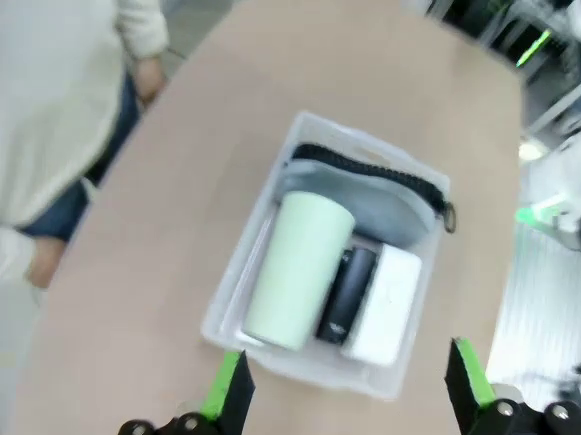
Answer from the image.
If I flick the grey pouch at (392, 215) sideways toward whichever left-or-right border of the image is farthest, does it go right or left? left
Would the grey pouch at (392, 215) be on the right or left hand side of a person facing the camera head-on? left
